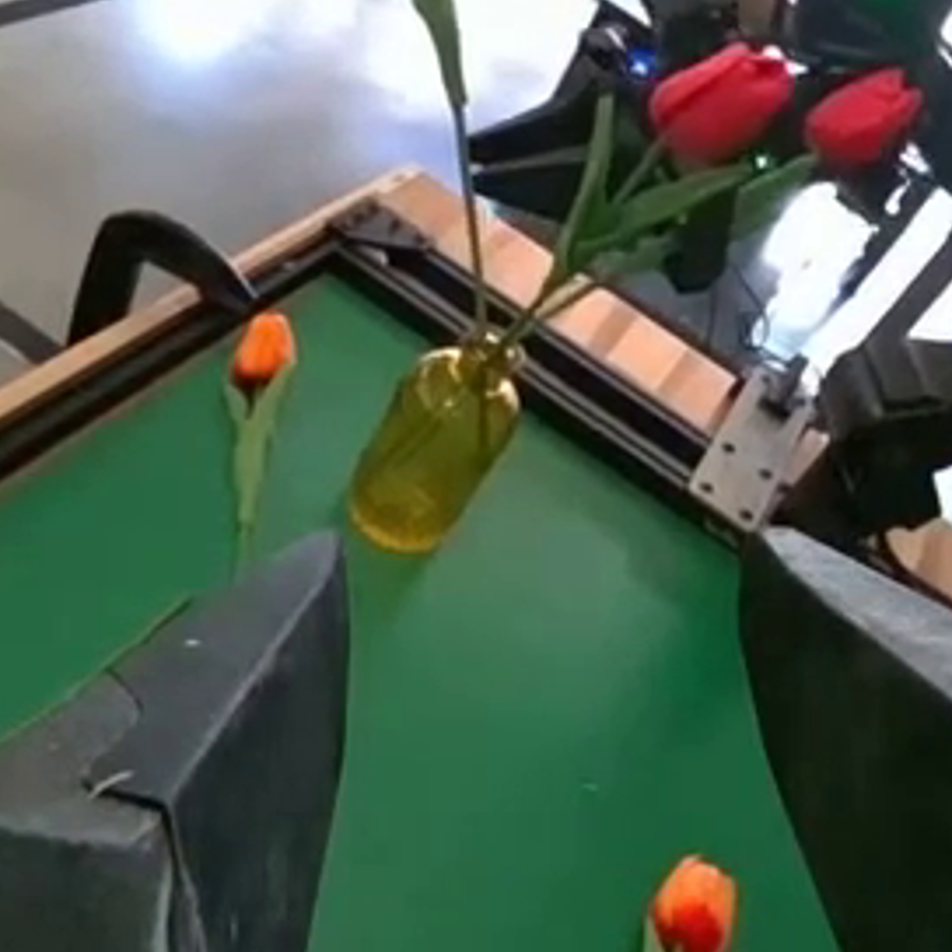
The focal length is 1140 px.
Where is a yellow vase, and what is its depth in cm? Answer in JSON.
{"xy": [442, 435], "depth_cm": 55.6}
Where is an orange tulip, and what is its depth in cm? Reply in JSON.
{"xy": [691, 915], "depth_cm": 48.0}
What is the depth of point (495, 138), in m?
0.553
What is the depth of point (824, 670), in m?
0.087
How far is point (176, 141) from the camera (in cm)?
237.7
